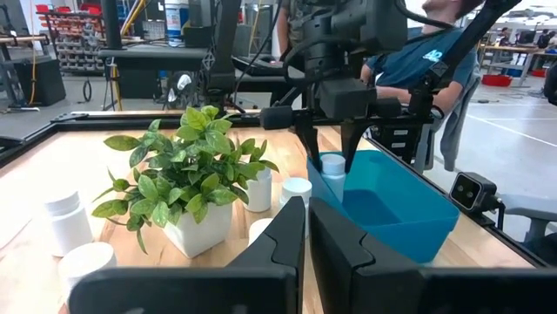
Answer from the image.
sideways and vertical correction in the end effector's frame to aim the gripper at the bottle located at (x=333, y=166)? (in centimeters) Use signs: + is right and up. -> (+6.3, -8.9)
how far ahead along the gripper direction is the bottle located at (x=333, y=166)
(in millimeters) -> 276
